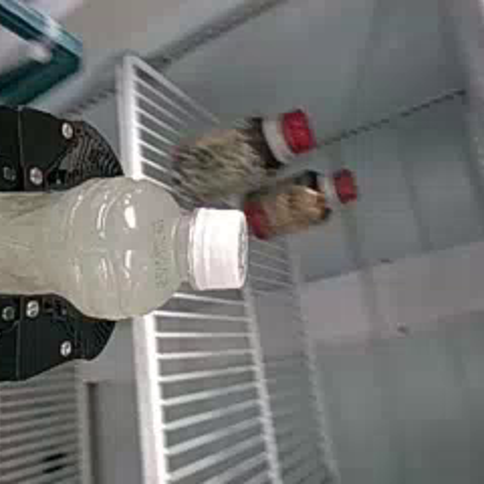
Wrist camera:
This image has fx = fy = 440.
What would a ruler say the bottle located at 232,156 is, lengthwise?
approx. 13.0 centimetres
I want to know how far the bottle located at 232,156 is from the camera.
approx. 38.0 centimetres
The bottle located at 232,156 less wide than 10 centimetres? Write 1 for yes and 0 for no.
1
